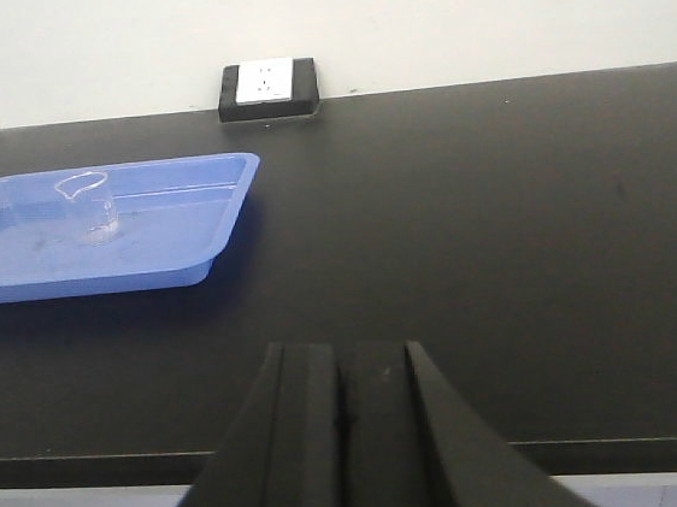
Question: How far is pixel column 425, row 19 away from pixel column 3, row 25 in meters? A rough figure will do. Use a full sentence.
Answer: The real-world distance between pixel column 425, row 19 and pixel column 3, row 25 is approximately 0.66 m.

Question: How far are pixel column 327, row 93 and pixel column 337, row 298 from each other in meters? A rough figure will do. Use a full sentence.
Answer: Pixel column 327, row 93 and pixel column 337, row 298 sit about 0.59 m from each other.

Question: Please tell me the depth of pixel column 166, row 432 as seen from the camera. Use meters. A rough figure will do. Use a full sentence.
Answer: The range from the camera to pixel column 166, row 432 is 0.35 m.

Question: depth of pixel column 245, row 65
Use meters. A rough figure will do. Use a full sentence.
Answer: In this image, the depth of pixel column 245, row 65 is roughly 0.93 m.

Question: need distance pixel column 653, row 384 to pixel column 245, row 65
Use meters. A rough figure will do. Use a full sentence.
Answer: Pixel column 245, row 65 lies at a distance from pixel column 653, row 384 of about 0.77 m.

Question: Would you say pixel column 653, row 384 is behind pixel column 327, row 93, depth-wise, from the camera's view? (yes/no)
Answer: No.

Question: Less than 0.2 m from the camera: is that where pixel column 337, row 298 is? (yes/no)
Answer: No.

